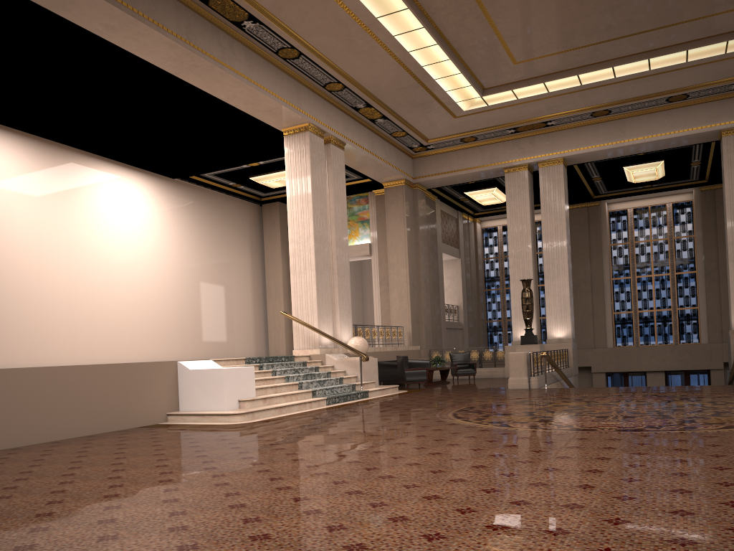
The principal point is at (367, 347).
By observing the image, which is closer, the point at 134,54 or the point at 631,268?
the point at 134,54

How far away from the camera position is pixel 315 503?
406 centimetres

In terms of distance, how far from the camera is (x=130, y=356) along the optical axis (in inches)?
666

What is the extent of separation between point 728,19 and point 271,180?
12.2m

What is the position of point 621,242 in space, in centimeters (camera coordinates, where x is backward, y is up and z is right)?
(-2460, 412, 993)

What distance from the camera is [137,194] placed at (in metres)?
17.4

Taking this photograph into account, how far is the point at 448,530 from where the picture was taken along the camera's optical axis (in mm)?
3308

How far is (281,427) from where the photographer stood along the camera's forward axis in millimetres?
8450

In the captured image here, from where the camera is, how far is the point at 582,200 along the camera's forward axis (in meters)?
24.1

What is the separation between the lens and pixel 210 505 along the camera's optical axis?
4139 mm

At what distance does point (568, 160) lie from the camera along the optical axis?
61.3 ft

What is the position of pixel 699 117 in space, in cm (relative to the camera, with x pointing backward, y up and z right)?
(-1674, 611, 881)

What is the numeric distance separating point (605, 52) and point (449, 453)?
1226 cm

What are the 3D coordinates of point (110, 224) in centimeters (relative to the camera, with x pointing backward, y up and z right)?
(-1651, 322, -670)

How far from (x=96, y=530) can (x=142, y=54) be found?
9951mm

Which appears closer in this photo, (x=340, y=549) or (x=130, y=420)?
(x=340, y=549)

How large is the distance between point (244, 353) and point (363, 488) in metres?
17.4

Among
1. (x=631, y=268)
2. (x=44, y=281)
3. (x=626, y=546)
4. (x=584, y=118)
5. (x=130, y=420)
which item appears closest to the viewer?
(x=626, y=546)

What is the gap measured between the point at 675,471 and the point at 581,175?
18419 millimetres

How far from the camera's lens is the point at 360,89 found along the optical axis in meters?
15.1

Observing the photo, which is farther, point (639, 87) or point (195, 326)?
point (195, 326)

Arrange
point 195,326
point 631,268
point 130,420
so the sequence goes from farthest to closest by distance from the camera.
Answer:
point 631,268
point 195,326
point 130,420

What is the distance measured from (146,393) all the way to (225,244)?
1186cm
